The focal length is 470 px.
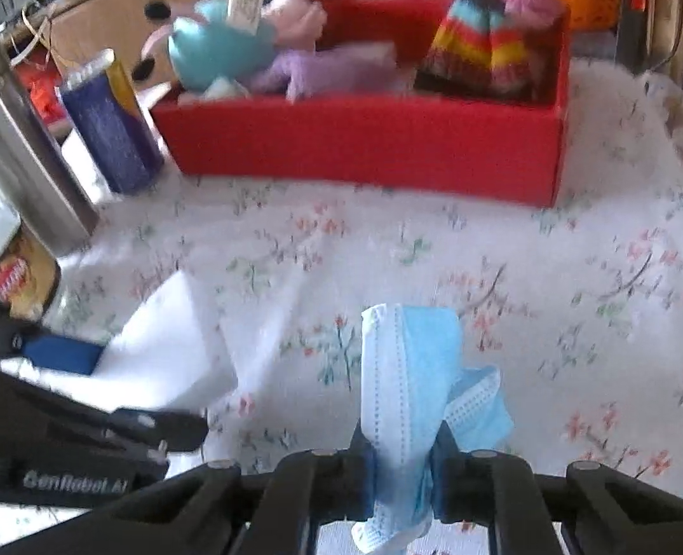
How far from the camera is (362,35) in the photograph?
15.52 inches

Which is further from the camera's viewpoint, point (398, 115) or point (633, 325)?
point (398, 115)

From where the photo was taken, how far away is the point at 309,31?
320mm

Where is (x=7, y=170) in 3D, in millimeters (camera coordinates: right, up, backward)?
(-241, 81, -271)

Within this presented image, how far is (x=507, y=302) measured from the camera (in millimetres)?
228

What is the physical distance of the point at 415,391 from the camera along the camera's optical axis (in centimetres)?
11.9

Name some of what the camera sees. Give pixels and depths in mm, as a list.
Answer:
- steel flask [14,145]: 266 mm
- folded blue face mask [417,381]: 121 mm

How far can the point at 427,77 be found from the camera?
11.10 inches

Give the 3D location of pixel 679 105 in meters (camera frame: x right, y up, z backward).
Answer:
(0.461, 0.257, -0.509)

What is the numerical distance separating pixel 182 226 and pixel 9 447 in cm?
24.7

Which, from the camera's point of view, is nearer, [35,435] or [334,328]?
[35,435]

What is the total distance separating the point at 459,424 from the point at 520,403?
0.256 feet

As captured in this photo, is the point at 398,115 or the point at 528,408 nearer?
the point at 528,408

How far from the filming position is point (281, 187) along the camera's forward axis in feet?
1.054

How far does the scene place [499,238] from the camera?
0.254m

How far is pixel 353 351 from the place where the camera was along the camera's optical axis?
232 millimetres

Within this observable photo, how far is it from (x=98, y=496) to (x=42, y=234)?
0.277 meters

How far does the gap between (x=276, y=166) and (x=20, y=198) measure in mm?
197
